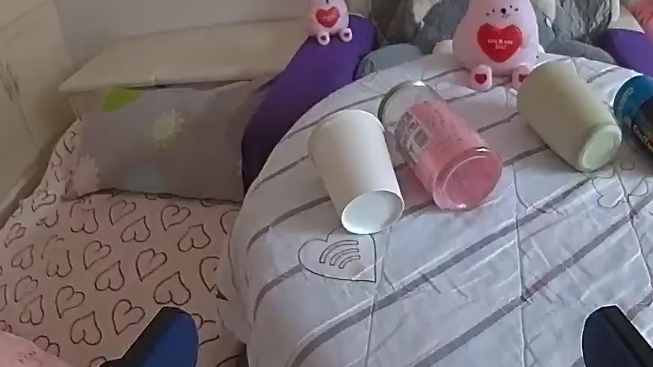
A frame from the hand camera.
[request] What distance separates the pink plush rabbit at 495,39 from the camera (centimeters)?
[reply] 56.2 centimeters
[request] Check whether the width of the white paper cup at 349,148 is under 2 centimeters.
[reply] nope
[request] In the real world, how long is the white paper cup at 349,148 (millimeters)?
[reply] 112 millimeters
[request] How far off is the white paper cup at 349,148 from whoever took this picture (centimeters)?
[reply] 39.2 centimeters
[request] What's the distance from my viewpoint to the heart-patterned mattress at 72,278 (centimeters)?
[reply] 92.5 centimeters
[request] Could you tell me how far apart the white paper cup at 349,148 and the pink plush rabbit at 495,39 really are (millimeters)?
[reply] 283 millimeters
